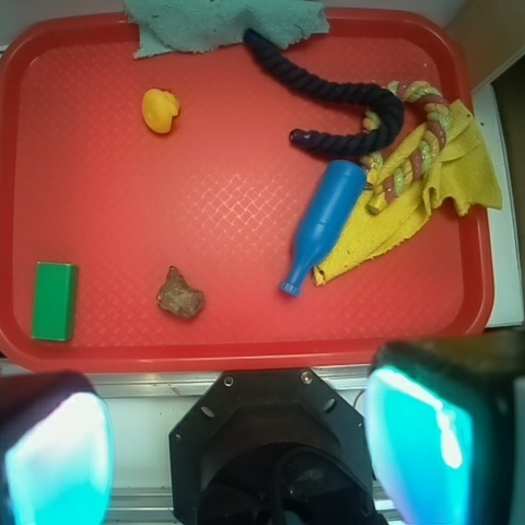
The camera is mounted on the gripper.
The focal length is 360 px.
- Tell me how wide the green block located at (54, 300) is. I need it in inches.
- around 1.2 in
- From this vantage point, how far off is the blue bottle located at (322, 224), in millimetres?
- around 278 mm
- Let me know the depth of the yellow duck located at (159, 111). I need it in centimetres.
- around 28.1 cm
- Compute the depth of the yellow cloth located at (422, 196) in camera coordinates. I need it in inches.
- around 11.5 in
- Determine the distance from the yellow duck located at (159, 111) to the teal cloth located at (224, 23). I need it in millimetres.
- around 91 mm
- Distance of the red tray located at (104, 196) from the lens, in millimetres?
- around 297 mm
